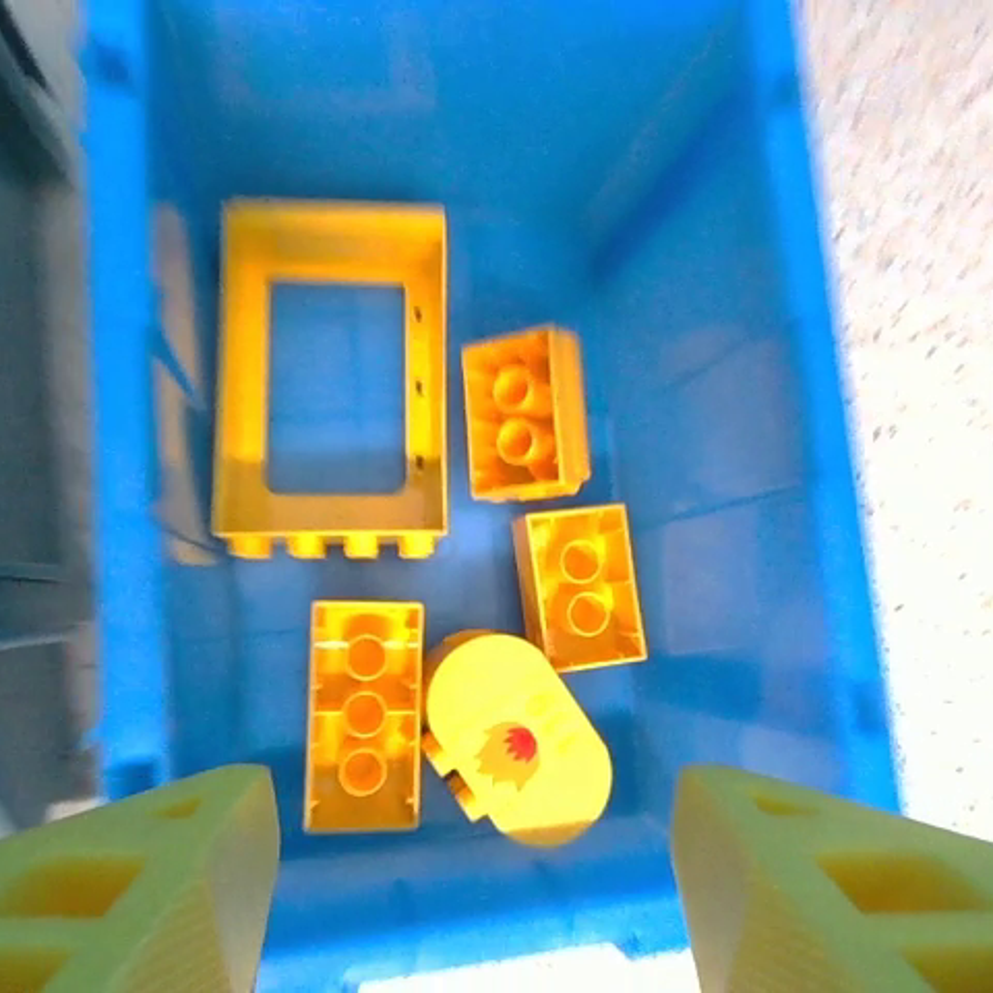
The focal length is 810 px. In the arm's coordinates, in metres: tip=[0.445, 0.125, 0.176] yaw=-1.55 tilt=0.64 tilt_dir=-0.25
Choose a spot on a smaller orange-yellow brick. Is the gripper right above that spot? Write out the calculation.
Smaller orange-yellow brick: at (365, 681)
Going straight down, the gripper lands at: (377, 701)
Error right in the image ≈ -0.003 m
Error up in the image ≈ 0.005 m
Image right, in the arm's axes = (cos(yaw), sin(yaw)) = (cos(-1.55), sin(-1.55)) = (0.021, -1.000)
Image up, in the arm's axes = (-sin(yaw), cos(yaw)) = (1.000, 0.021)
Move = error right * image right + error up * image up = -0.003 * (0.021, -1.000) + 0.005 * (1.000, 0.021) = (0.005, 0.003) m
Goal = tip + move = (0.445, 0.125) + (0.005, 0.003) = (0.450, 0.128) m
Distance to move = sqrt(0.005^2 + 0.003^2) = 0.006 m
Lined up (within 0.02 m)? 0.006 < 0.02, so yes
